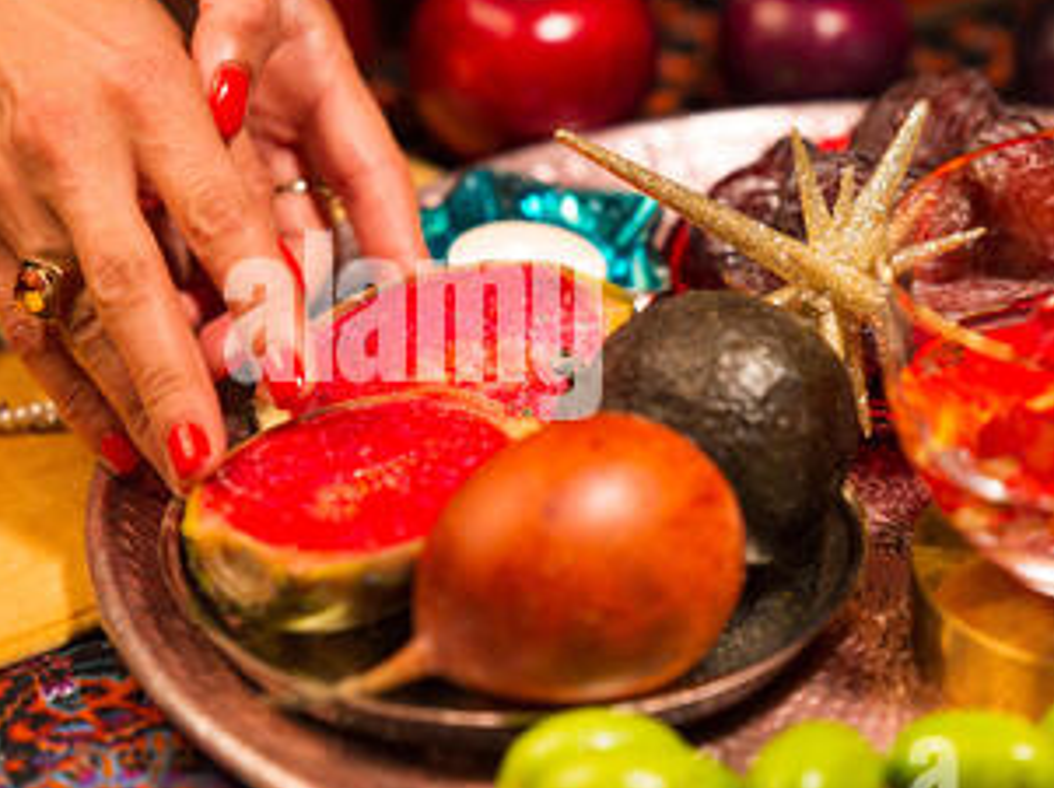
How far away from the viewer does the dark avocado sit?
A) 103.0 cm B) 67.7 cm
B
